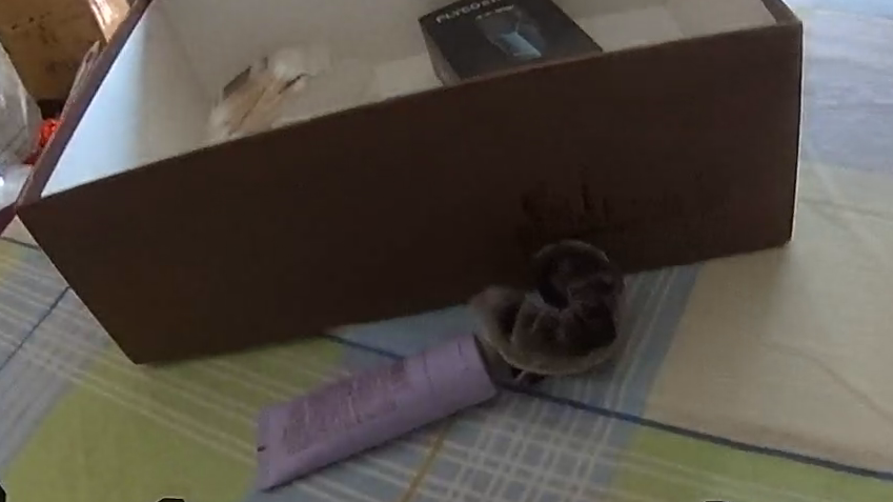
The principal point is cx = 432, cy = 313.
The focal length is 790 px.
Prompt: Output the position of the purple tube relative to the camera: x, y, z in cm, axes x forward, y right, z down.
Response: [32.3, -3.0, 3.6]

